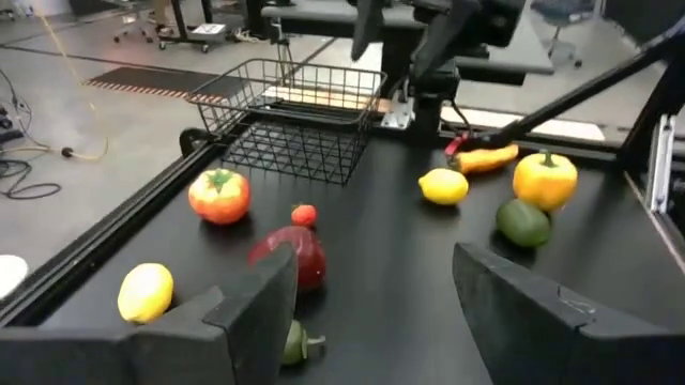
Input: Now determine: the surface at [319, 363] or the surface at [12, 204], which is farther from the camera?
Output: The surface at [12, 204].
Input: Can you tell if the surface at [614, 118] is closer to the camera than the surface at [87, 158]? (yes/no)
Output: No.
Input: For this image, is the surface at [36, 87] less than 4.5 m away from the camera? (yes/no)
Output: Yes.
Input: From the surface at [87, 158], how far is the surface at [137, 114]?
Output: 0.65 m.
Input: What's the distance from my viewpoint to the surface at [41, 93]?
Output: 3.04 m.
